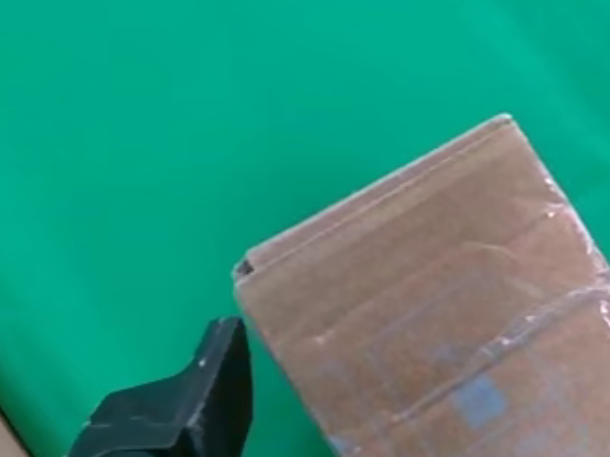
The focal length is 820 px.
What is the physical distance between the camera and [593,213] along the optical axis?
14.47 inches

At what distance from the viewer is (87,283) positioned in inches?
14.59

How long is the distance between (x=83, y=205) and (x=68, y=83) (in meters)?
0.055

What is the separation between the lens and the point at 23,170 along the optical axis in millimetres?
380

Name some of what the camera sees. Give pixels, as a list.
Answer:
- box [513,450]

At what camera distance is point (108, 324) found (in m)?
0.367

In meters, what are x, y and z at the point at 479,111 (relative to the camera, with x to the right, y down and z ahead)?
(0.081, -0.054, 0.377)

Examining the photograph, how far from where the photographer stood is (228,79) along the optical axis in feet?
1.257

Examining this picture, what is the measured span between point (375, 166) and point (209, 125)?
7.6 cm

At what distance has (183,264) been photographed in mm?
370

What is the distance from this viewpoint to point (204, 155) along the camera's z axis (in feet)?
1.240

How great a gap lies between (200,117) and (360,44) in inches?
3.13

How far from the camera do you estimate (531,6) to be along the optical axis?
0.384m

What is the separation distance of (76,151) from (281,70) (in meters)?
0.097

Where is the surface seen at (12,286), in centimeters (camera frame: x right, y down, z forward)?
(-12.3, 2.6, 37.2)
